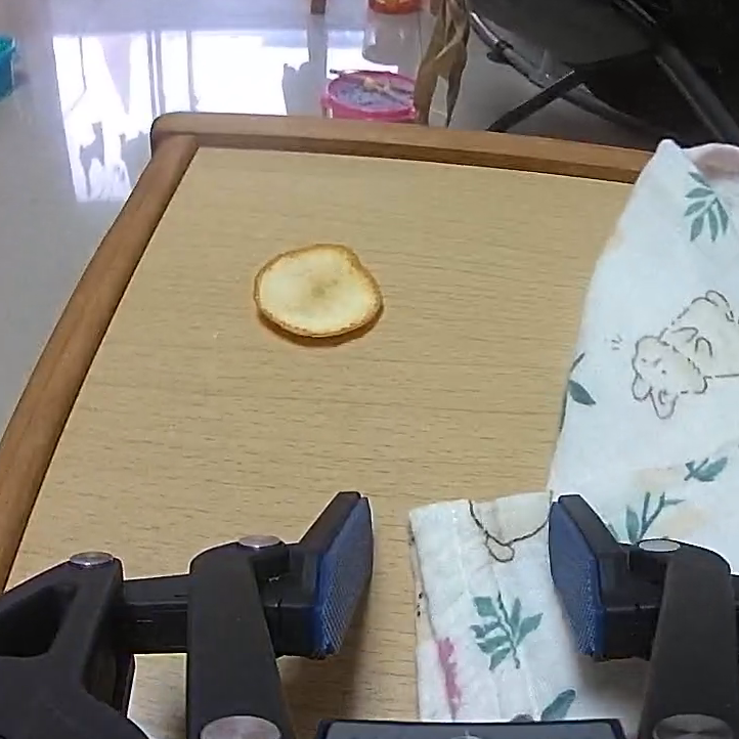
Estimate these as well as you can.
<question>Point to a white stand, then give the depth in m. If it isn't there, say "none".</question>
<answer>none</answer>
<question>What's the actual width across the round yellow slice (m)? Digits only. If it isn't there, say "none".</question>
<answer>0.040</answer>
